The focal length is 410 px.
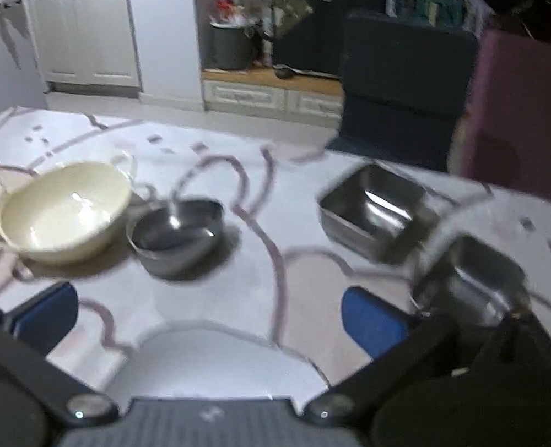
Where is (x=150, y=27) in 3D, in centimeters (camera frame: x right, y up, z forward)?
(-71.2, 115.9, 212.8)

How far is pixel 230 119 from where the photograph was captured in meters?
2.306

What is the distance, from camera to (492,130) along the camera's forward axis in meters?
1.643

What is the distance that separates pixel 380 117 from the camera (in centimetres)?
122.5

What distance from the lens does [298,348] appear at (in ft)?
1.279

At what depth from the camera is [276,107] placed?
2.274 metres

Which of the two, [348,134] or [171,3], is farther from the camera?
[171,3]

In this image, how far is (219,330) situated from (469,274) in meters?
0.305

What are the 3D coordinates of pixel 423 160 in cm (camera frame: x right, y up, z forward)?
(48.4, 19.5, 125.2)

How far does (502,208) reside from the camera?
21.88 inches

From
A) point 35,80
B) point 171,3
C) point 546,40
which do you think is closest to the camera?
point 35,80

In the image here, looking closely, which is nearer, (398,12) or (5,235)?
(5,235)

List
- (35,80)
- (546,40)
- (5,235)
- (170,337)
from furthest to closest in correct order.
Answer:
(546,40), (35,80), (5,235), (170,337)

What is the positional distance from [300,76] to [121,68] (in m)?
1.194

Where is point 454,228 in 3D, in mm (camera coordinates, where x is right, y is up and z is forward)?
(249, -10, 525)

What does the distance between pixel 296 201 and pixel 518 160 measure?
5.376ft

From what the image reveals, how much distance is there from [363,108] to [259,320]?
0.979 m

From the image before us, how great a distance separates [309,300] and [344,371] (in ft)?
0.303

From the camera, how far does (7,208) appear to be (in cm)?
45.5

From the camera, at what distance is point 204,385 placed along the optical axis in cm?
35.1

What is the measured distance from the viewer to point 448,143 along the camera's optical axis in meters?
1.189

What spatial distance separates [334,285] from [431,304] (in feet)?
0.377
